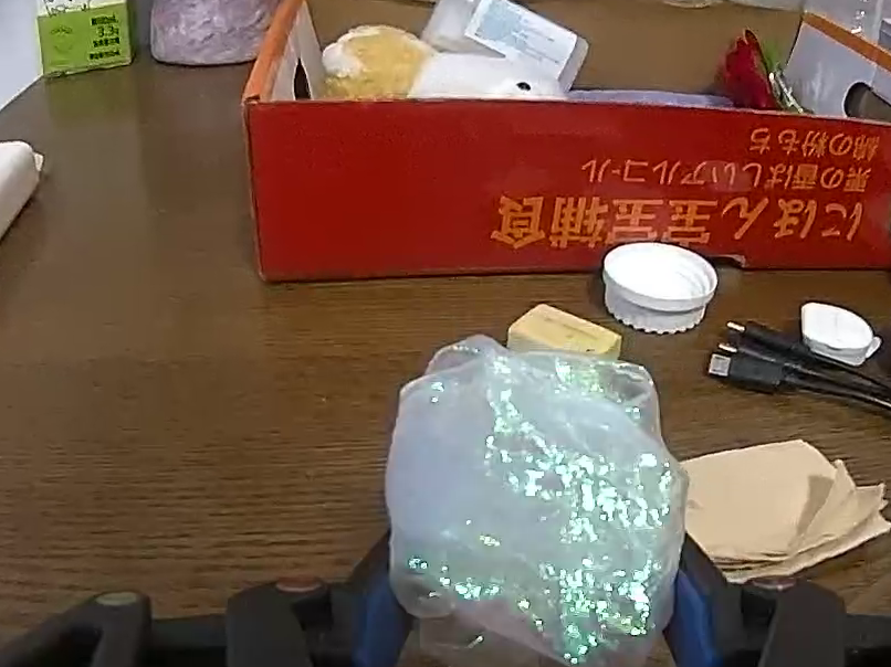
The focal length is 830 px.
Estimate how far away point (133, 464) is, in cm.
21.4
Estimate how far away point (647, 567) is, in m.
0.12
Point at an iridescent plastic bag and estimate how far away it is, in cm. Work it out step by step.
Location: (528, 499)
Opposite edges: (384, 498), (684, 538)
Span in the image = sqrt((684 - 384)**2 + (538 - 498)**2) = 303 px
Real span ~ 4.7 cm
Depth = focal length * real span / span in the image = 830 * 4.7 / 303 = 12.9 cm
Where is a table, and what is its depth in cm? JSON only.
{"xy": [104, 423], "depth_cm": 22.6}
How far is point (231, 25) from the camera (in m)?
0.52
